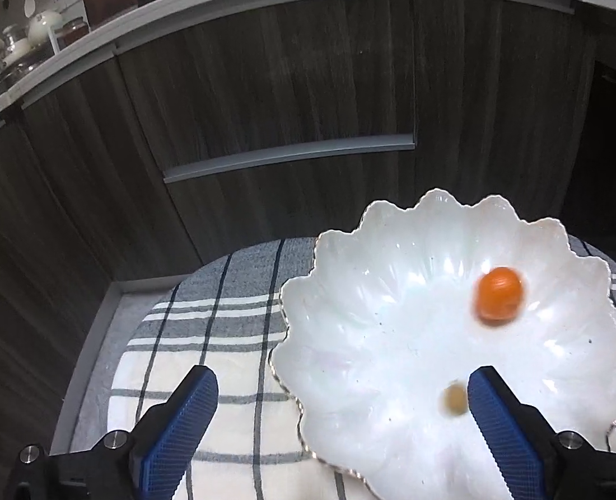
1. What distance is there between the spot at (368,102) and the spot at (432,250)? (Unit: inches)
Somewhere around 17.4 inches.
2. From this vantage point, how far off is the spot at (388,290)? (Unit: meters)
0.313 meters from the camera.
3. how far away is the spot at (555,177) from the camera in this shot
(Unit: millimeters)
Around 696 millimeters.
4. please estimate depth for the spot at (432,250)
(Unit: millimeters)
I'd estimate 319 millimeters.
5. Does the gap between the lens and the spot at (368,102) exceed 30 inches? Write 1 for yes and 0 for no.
0
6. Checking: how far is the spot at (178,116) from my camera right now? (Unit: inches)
The spot at (178,116) sits about 26.6 inches away.
